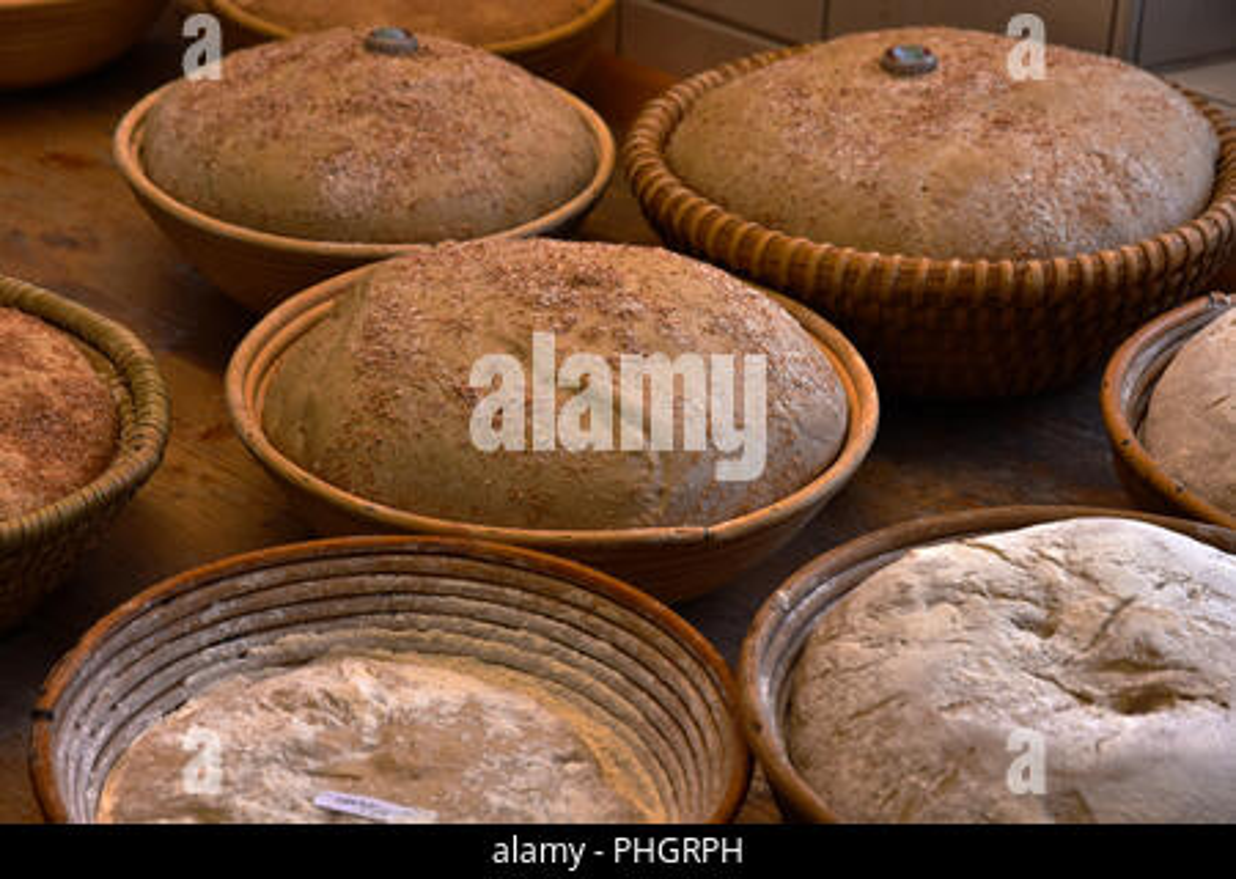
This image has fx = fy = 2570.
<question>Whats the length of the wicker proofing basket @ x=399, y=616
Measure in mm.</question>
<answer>231 millimeters</answer>
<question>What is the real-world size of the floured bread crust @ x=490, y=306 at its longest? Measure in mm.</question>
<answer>225 millimeters</answer>
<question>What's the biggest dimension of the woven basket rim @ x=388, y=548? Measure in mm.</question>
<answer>224 millimeters</answer>
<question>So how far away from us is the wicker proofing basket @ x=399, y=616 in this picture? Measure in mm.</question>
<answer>928 millimeters</answer>
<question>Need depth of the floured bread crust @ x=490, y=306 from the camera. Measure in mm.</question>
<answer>1032 millimeters</answer>
